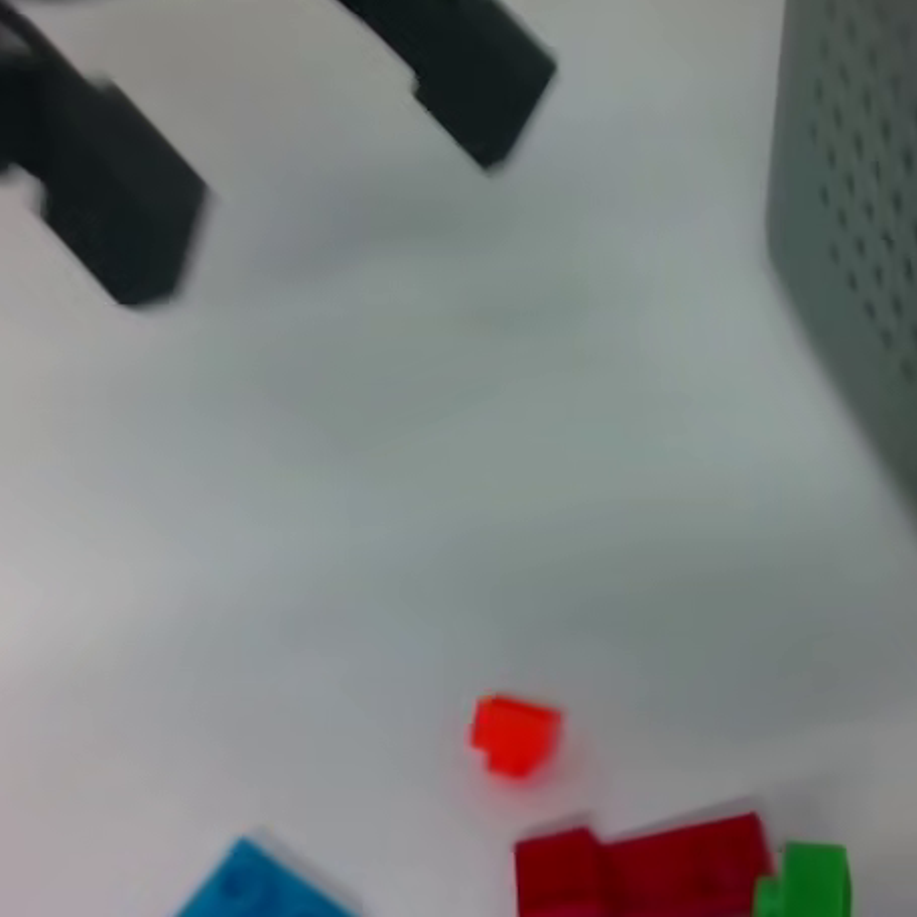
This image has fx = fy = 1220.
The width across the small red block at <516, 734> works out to two centimetres.
